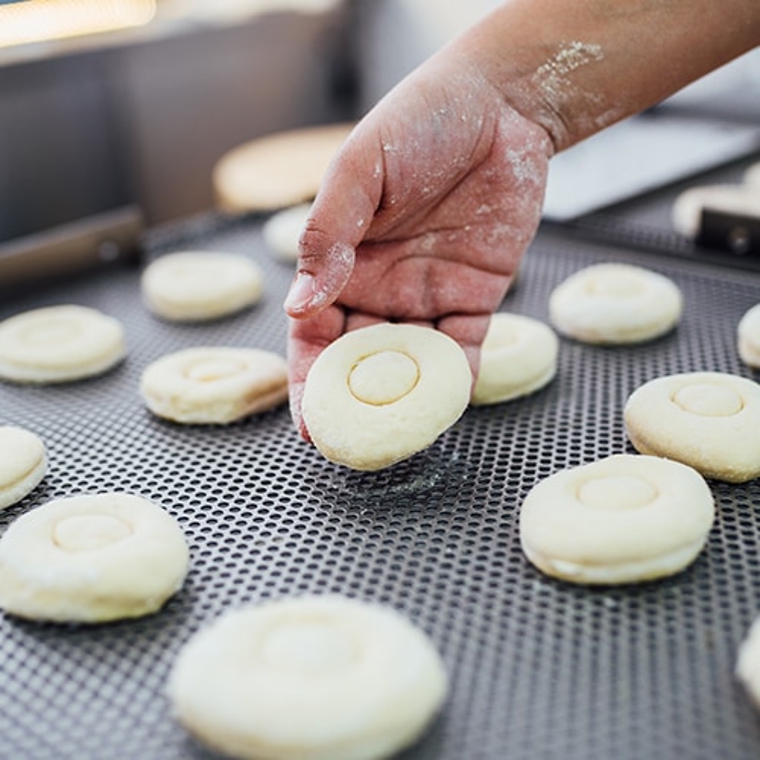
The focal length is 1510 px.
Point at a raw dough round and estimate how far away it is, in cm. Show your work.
Position in the image: (617, 520)
Endpoints: (520, 532), (713, 508)
Apparent size = √((713 − 520)² + (532 − 508)²) = 194 px
Real size ≈ 7.4 cm
Depth = focal length × real size / apparent size = 1510 × 7.4 / 194 = 57.6 cm
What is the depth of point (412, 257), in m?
0.707
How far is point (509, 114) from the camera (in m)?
0.698
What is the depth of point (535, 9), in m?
0.704
